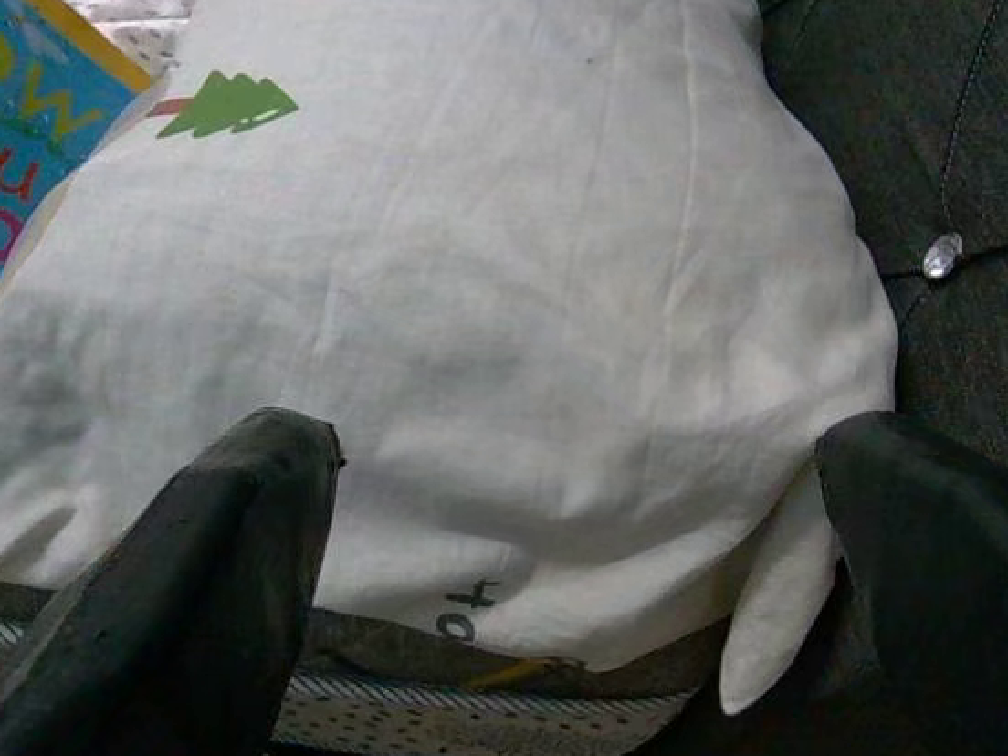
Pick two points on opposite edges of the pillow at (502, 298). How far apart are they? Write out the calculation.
True size ≈ 30.3 cm
Opposite edges: (34, 219), (894, 365)
Size in pixels = √((894 − 34)² + (365 − 219)²) = 872 px
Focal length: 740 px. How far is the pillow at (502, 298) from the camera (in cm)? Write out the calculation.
Depth = focal length × true size / size in pixels = 740 × 30.3 / 872 = 25.7 cm
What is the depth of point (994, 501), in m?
0.071
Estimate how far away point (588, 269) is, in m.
0.243
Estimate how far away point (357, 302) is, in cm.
23.8
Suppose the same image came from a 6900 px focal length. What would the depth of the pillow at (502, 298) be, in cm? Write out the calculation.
Depth = focal length × true size / size in pixels = 6900 × 30.3 / 872 = 239.8 cm
